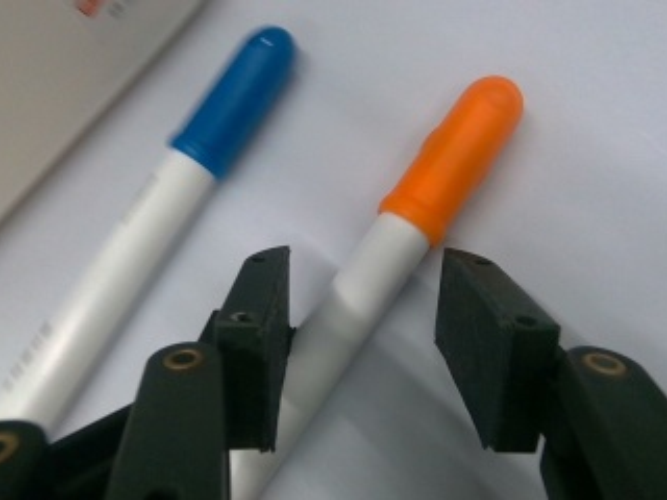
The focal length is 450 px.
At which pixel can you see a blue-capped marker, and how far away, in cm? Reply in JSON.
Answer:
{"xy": [234, 98], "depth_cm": 12.3}

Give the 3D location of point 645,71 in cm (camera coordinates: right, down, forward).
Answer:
(8.6, -4.9, 12.7)

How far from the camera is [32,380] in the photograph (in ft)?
0.351

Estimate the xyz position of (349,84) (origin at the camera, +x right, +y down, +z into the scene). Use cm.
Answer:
(0.5, -5.0, 13.6)

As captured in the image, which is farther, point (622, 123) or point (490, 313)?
point (622, 123)

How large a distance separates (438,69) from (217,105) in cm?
6.5

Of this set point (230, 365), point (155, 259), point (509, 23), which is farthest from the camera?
point (509, 23)

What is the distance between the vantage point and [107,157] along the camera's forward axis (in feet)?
0.452

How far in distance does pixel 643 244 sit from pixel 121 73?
0.149 meters

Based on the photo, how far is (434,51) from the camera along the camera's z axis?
0.136 meters

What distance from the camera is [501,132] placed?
11.4 cm

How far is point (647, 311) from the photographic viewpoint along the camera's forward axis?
11.0 centimetres

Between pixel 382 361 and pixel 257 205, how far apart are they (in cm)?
5.5

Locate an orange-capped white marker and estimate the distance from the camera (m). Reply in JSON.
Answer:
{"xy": [451, 157], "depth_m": 0.111}

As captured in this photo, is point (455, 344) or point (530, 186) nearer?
point (455, 344)

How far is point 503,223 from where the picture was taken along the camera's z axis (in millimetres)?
119

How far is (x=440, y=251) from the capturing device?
0.393 ft

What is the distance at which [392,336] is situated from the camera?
4.52 inches

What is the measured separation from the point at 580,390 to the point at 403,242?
0.181 feet
